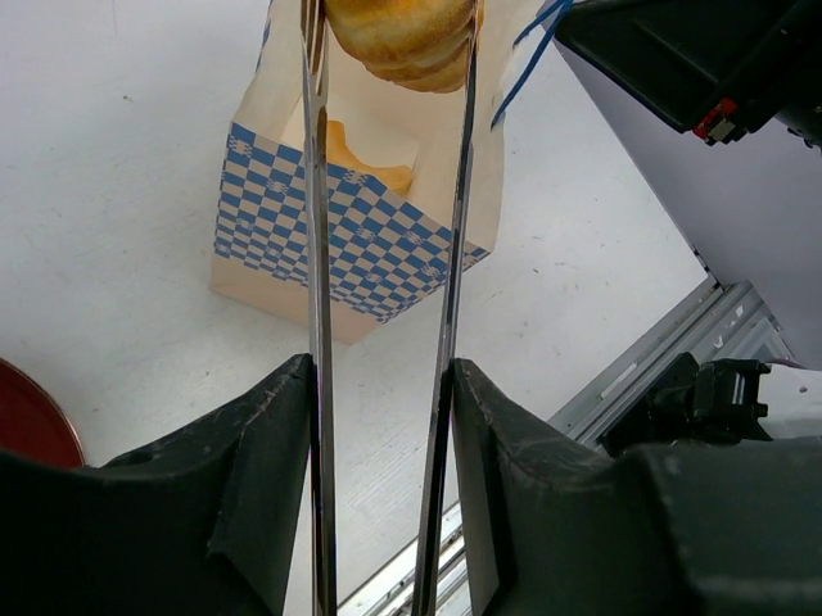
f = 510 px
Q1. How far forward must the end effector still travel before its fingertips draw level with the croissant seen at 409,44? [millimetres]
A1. Roughly 104 millimetres ahead of the tips.

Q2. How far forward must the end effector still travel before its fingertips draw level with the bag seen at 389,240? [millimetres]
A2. Roughly 144 millimetres ahead of the tips.

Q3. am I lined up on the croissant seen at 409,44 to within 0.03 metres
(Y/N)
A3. N

